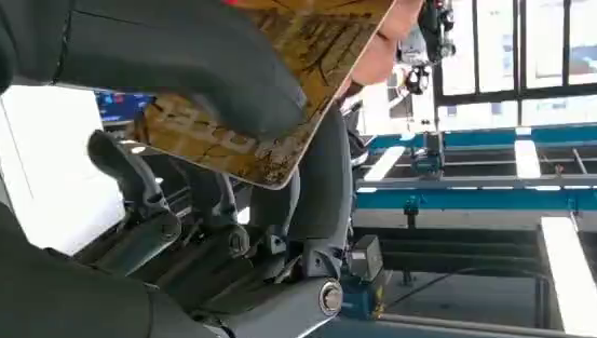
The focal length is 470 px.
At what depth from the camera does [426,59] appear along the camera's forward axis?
4.347 m

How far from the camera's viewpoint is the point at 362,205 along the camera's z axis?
4.899 metres

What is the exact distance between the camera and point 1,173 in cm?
322.9

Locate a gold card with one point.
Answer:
(328, 52)

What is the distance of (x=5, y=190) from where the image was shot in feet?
10.710
